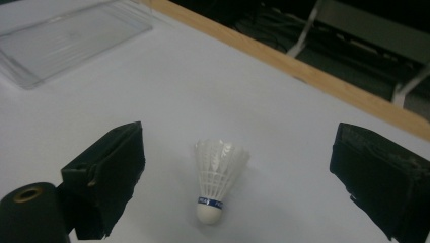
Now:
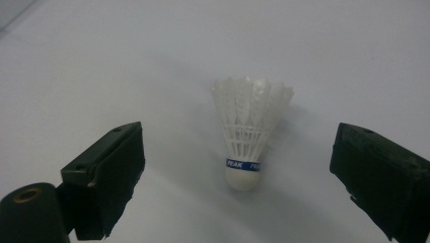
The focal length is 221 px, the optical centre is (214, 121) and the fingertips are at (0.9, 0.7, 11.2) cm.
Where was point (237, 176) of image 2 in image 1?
[205, 211]
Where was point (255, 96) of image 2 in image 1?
[223, 153]
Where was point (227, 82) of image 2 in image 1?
[206, 141]
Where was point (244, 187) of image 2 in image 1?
[209, 221]
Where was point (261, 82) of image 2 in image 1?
[228, 144]
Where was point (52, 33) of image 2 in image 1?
[78, 89]
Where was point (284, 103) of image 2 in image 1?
[243, 161]
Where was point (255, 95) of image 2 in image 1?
[224, 152]
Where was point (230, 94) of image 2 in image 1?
[208, 150]
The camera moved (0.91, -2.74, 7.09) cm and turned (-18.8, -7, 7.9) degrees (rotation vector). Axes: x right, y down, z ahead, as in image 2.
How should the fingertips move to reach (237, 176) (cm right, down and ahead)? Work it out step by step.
In image 1: (205, 211)
Lens distortion: small
With the camera's turn undone = (205, 211) rotated by (18.8, 7, -7.9) degrees = (239, 133)
Disparity in y = 133 - 176 = -43 px
Pixels from centre = 133 - 121 = 12 px
Depth = (focal length * move down - pixels from centre * move ahead) / disparity = (221 * (-2.74) - 12 * 7.09) / (-43) = (-605.54 - 85.08) / (-43) = -690.62 / (-43) = 16.1 cm
Right of the camera = (x - centre x) * depth / focal length = (237 - 214) * 16.1 / 221 = 1.7 cm
Down from the camera = (y - centre y) * depth / focal length = (176 - 121) * 16.1 / 221 = 4.0 cm
Offset = (right, down, depth) - fingertips = (1.7, 4.0, 16.1) - (0.9, 0.7, 11.2) = (0.8, 3.3, 4.9) cm
Would closing now pinch that exact spot? no
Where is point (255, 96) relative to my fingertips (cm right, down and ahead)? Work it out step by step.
In image 1: (223, 153)
Lens distortion: small
With the camera's turn undone = (223, 153) rotated by (18.8, 7, -7.9) degrees = (250, 76)
Disparity in y = 76 - 96 = -20 px
Pixels from centre = 76 - 121 = -45 px
Depth = (focal length * move down - pixels from centre * move ahead) / disparity = (221 * (-2.74) - (-45) * 7.09) / (-20) = (-605.54 - (-319.05)) / (-20) = -286.49 / (-20) = 14.3 cm
Right of the camera = (x - centre x) * depth / focal length = (255 - 214) * 14.3 / 221 = 2.7 cm
Down from the camera = (y - centre y) * depth / focal length = (96 - 121) * 14.3 / 221 = -1.6 cm
Offset = (right, down, depth) - fingertips = (2.7, -1.6, 14.3) - (0.9, 0.7, 11.2) = (1.8, -2.3, 3.1) cm
Would closing now pinch that exact spot? no
